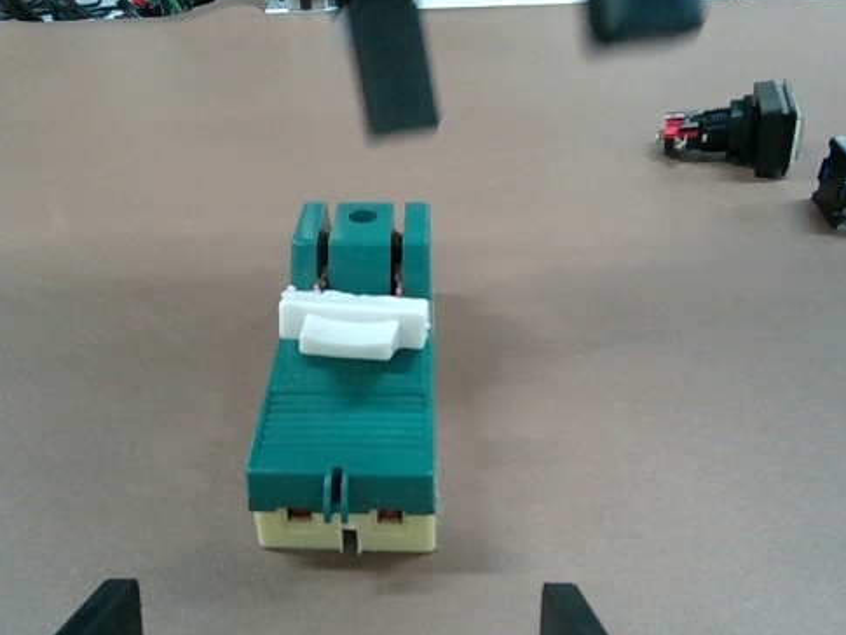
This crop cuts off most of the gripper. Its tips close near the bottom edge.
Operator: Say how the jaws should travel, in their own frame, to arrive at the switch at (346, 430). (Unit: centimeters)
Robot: 0.2 centimeters to the right, then 4.7 centimeters up, then 0.3 centimeters forward
